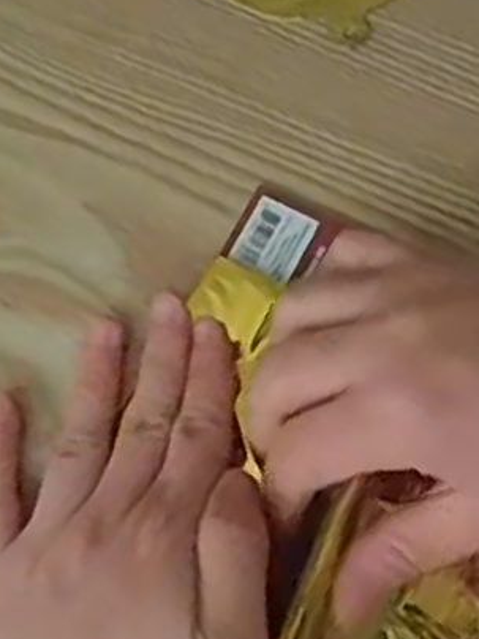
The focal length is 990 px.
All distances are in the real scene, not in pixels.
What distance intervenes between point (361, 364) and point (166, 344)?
73 millimetres

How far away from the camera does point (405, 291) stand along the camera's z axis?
0.279 metres

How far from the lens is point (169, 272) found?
0.340m

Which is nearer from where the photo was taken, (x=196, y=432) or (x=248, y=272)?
(x=196, y=432)

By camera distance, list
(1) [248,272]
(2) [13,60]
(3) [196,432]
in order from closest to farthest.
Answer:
(3) [196,432] → (1) [248,272] → (2) [13,60]

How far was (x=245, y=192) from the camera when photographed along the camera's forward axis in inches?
13.68

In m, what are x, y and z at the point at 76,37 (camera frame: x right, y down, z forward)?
(-0.063, -0.108, 0.371)

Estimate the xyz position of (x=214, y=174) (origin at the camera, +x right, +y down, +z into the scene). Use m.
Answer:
(-0.009, -0.052, 0.351)

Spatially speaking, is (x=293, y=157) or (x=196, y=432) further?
(x=293, y=157)

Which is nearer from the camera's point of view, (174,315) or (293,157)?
(174,315)

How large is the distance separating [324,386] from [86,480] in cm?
7.7

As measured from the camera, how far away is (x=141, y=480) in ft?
0.961

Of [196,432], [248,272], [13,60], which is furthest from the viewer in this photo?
[13,60]

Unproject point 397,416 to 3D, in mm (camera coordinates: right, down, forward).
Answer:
(40, 24, 256)

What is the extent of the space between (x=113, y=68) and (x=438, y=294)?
163mm

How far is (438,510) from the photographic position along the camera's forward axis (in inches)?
10.89

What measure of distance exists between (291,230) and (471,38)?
10.6 centimetres

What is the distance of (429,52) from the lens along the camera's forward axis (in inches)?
14.26

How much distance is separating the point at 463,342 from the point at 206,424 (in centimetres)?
8.2

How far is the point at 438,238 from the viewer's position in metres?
0.339

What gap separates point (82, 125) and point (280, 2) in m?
0.090

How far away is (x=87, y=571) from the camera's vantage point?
27.3 cm

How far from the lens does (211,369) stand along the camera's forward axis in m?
0.310
